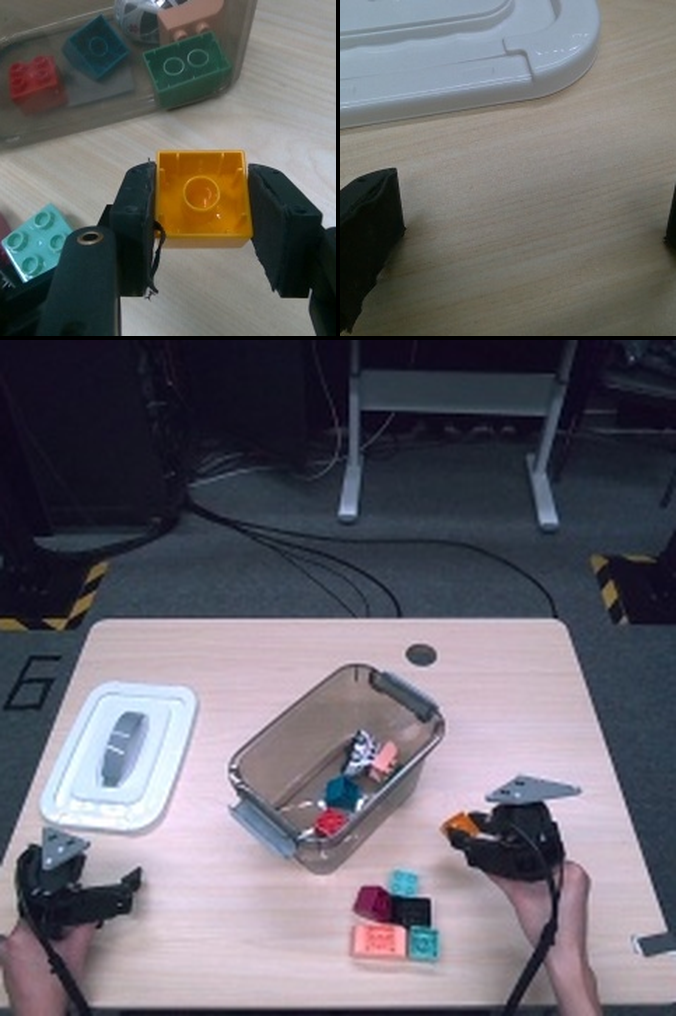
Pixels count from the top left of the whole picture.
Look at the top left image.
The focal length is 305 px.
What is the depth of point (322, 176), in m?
0.17
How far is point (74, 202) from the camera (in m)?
0.18
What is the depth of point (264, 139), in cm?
18.9
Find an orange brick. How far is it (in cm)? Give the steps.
Pixel: (203, 197)
Edges: (203, 150), (203, 245)
Size in pixels = 245 - 150 = 95 px
Physical size ~ 3.3 cm
Distance from the camera = focal length * physical size / size in pixels = 305 * 3.3 / 95 = 10.6 cm
